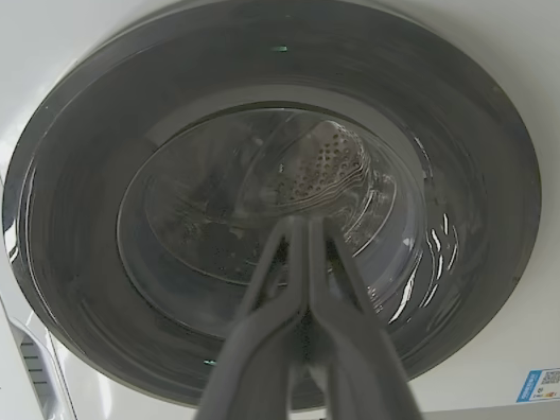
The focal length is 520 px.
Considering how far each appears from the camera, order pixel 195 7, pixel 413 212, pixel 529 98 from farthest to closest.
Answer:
pixel 413 212
pixel 529 98
pixel 195 7

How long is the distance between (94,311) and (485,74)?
41.6cm

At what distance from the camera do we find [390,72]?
39.0cm

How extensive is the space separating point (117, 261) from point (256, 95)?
223 millimetres

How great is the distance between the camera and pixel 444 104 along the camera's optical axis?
1.335 feet

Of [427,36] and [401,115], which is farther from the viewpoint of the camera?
[401,115]

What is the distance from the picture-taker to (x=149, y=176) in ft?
1.548

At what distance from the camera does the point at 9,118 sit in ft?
1.423

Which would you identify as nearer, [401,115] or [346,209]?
[401,115]

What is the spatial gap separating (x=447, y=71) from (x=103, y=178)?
0.288 metres

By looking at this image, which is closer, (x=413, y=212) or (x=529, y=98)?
(x=529, y=98)

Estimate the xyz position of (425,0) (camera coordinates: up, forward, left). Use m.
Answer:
(0.164, 0.399, -0.113)

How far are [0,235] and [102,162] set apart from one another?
15.3 centimetres

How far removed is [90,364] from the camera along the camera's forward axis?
561mm

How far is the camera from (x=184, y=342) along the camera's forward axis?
582 mm

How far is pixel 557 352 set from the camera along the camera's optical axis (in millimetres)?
645

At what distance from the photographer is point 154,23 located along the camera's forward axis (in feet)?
1.141

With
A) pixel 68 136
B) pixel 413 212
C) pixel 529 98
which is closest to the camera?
pixel 68 136

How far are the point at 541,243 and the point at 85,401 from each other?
554 mm

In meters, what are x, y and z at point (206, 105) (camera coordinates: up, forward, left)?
(0.082, 0.404, 0.058)

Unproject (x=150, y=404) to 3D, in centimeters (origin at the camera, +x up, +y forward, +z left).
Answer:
(-23.7, 64.9, 16.0)

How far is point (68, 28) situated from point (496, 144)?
13.84 inches

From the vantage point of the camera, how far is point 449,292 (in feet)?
1.756
